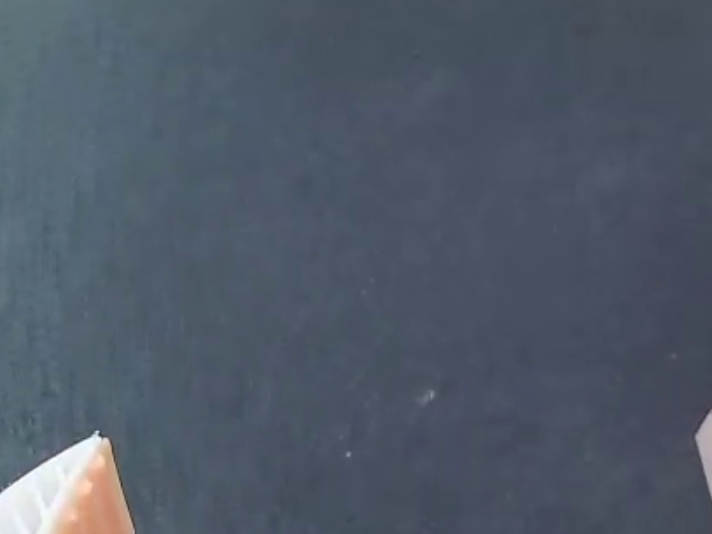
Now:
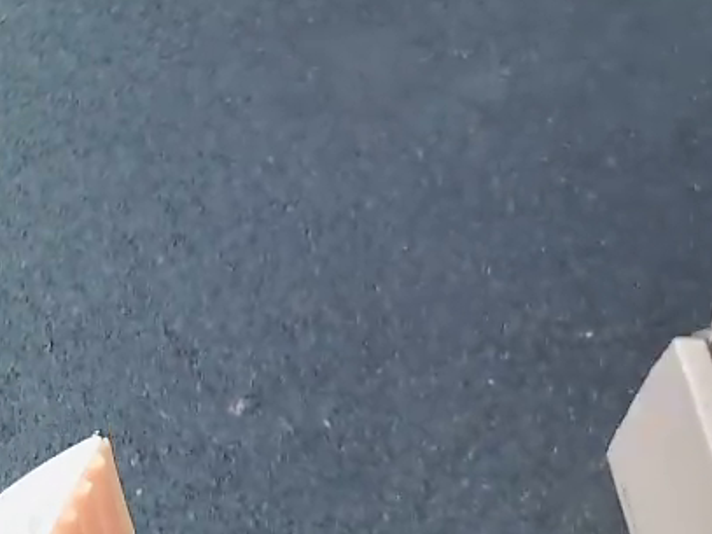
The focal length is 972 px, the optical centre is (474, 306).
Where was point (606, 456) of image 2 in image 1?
[691, 438]
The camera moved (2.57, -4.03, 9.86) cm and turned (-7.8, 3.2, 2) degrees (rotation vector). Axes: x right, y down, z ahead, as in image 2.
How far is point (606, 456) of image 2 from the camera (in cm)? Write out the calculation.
Match in image 1: (691, 438)
Lens distortion: too large to triangulate
Depth ≈ 24.5 cm
